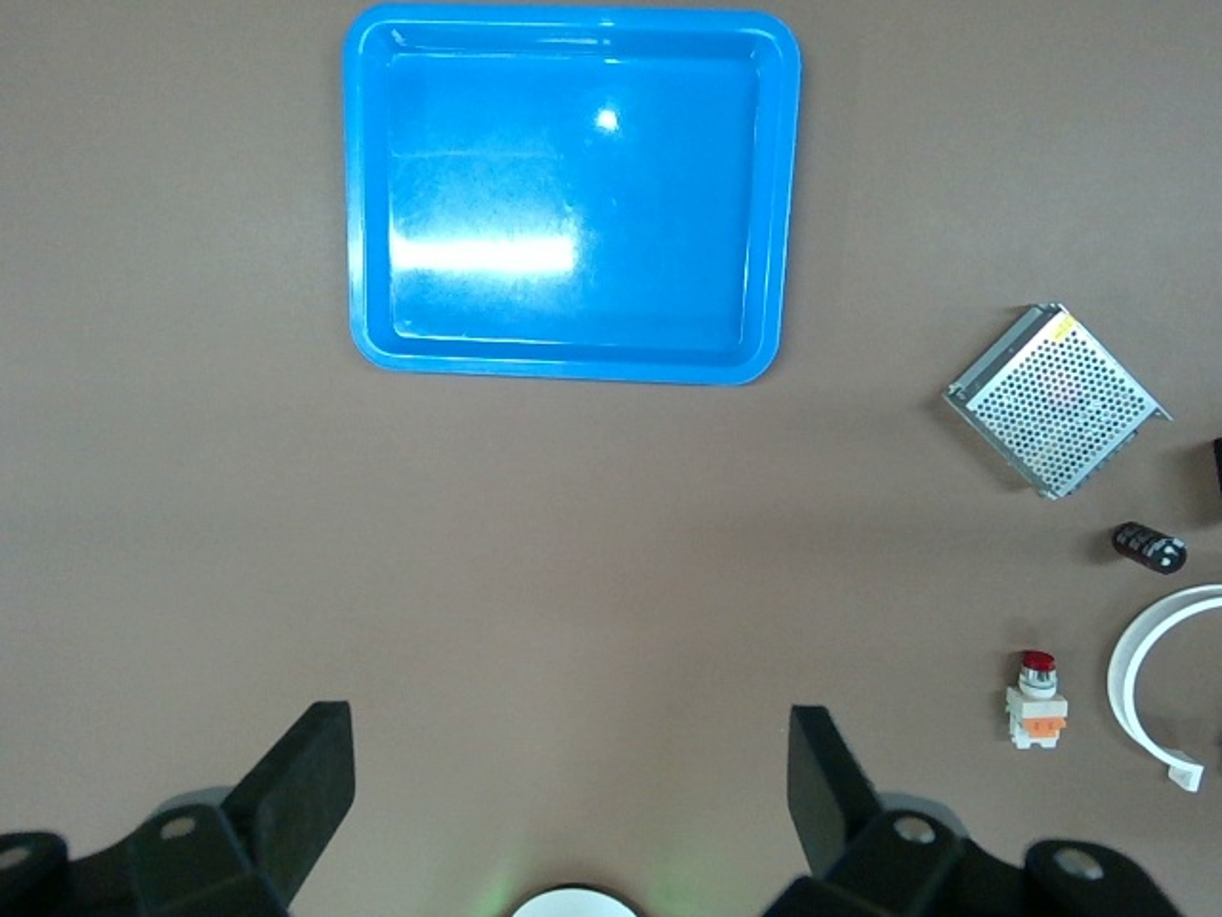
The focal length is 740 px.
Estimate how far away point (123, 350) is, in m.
0.616
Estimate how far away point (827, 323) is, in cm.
58.9
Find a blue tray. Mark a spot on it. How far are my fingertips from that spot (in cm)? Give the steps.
Where the fingertips would meet: at (570, 746), depth ~ 16.4 cm
Blue tray: at (569, 176), depth ~ 57.4 cm
Ahead = object depth - fingertip depth = 57.4 - 16.4 = 41.0 cm
Right of the fingertips ~ -2.6 cm
Down from the fingertips ~ -28.7 cm
Distance = sqrt(ahead**2 + right**2 + down**2) = sqrt(41.0**2 + (-2.6)**2 + (-28.7)**2) = 50.1 cm
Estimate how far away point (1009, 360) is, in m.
0.553
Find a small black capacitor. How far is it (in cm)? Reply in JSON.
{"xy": [1159, 553], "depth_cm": 56.7}
